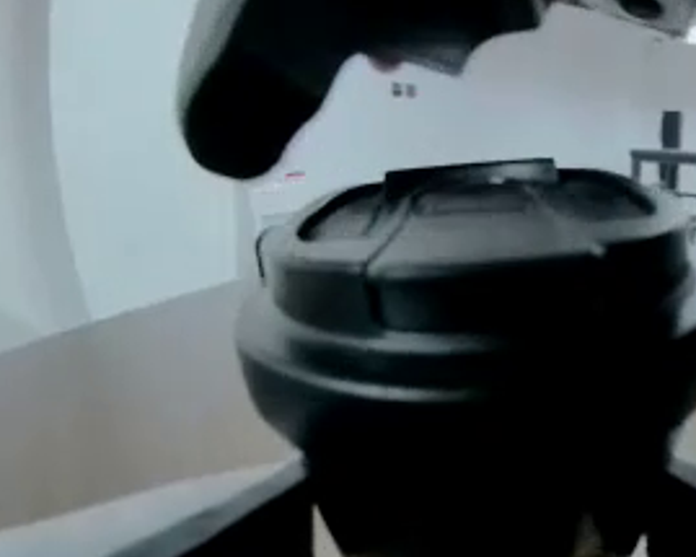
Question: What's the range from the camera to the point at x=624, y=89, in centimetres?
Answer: It's about 376.0cm away.

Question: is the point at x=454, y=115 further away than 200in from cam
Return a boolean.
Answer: False

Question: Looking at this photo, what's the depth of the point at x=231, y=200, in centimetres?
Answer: It's roughly 177.5cm from the lens.

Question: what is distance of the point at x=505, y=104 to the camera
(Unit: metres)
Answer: Looks like 2.631m.

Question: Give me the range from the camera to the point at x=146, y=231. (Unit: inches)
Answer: 57.4in from the camera.

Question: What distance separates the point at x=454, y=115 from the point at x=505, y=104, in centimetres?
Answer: Close to 60.1cm.

